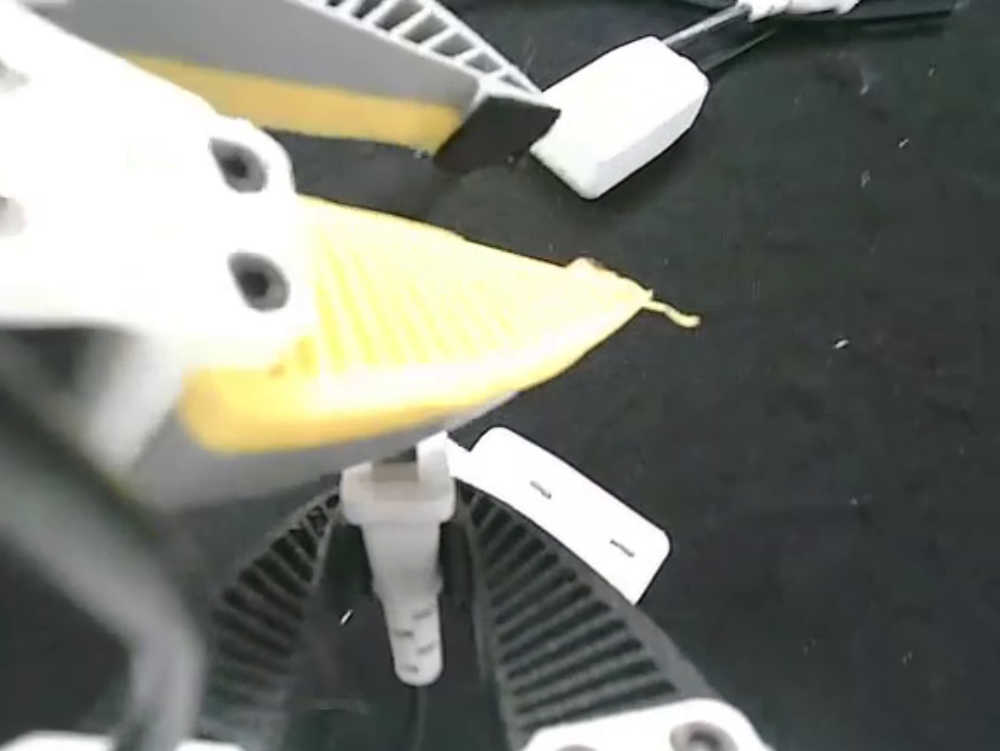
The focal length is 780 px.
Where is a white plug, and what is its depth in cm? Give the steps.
Position in the image: (634, 101)
Edges: (586, 65), (650, 159)
Span in pixels = √((650 - 586)² + (159 - 65)²) = 114 px
Physical span ≈ 3.3 cm
Distance = focal length × physical span / span in pixels = 780 × 3.3 / 114 = 22.6 cm
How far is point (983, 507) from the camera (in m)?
0.201
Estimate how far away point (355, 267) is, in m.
0.071
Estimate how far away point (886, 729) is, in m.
0.178
